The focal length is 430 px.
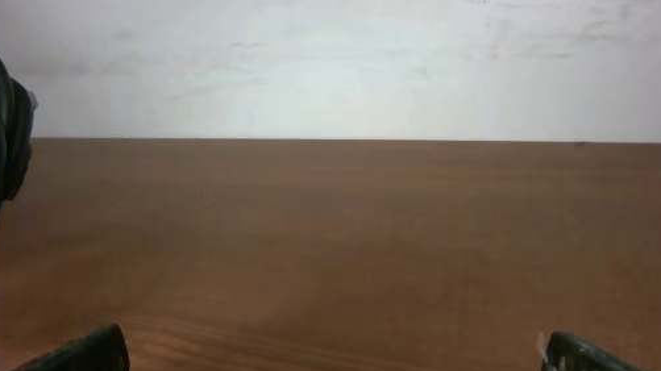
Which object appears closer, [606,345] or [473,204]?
[606,345]

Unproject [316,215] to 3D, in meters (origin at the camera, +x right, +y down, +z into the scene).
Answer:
(-0.015, 0.033, 0.476)

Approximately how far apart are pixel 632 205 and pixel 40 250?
2.068ft

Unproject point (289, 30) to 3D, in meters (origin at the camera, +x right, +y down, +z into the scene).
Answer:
(-0.058, -0.217, 0.603)

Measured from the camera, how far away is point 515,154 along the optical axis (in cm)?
55.5

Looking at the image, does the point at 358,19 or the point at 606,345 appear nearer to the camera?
the point at 606,345

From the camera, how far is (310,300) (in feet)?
1.170

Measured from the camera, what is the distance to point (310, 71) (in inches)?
24.54

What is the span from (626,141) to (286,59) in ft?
1.557

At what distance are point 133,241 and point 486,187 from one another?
1.311ft

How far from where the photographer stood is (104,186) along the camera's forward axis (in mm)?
604

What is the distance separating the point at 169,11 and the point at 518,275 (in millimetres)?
591

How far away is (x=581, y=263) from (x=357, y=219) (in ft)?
0.699

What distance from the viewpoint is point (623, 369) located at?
0.071 metres

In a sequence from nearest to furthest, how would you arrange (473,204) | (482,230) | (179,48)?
(482,230), (473,204), (179,48)

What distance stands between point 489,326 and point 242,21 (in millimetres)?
516

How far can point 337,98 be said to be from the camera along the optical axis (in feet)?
2.073

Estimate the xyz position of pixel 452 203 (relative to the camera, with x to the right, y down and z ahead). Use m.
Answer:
(0.134, 0.020, 0.467)

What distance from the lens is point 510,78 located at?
553mm

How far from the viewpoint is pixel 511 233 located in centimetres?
40.7

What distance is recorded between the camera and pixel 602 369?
0.073 meters

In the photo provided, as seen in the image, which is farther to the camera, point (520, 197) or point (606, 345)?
point (520, 197)

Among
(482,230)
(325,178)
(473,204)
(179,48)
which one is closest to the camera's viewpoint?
(482,230)
